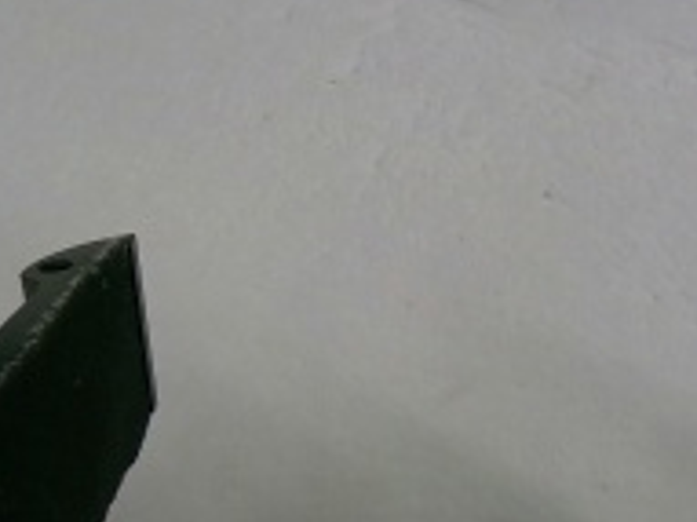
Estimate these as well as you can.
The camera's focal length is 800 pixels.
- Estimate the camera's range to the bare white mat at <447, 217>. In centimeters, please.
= 16.6
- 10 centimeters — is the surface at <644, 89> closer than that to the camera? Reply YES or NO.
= NO
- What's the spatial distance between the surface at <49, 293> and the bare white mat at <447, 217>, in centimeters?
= 9.5
